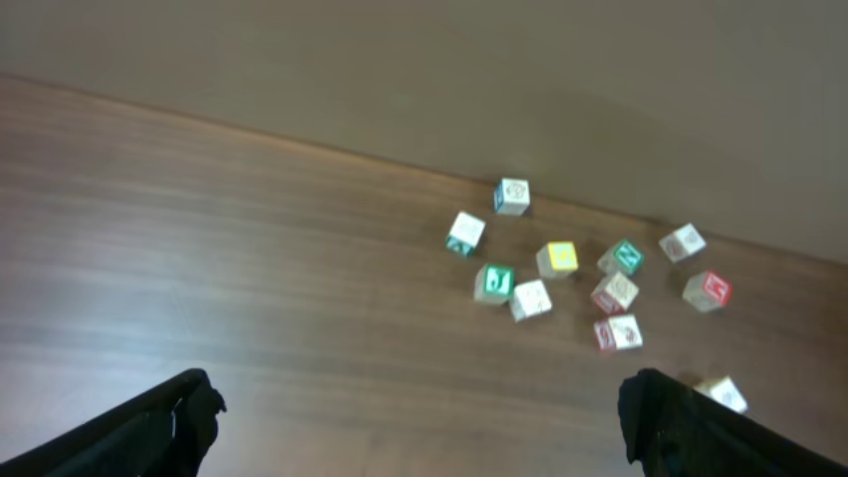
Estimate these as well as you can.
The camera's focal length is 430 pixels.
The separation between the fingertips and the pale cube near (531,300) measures 35 cm.
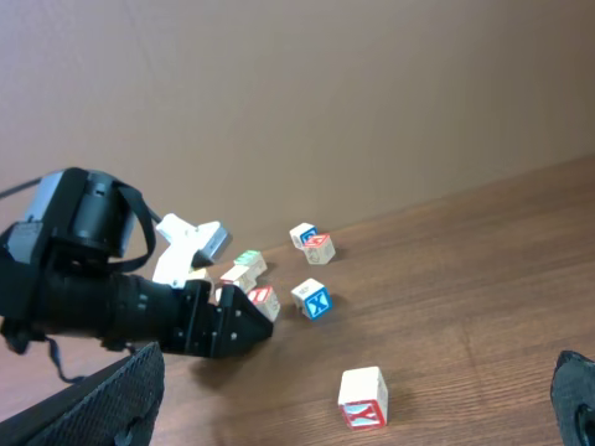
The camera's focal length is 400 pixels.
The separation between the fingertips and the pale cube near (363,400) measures 21 cm.
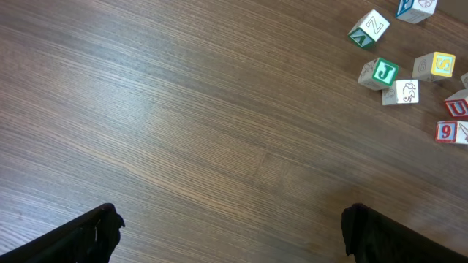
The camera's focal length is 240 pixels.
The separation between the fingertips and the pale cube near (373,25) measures 33 cm.
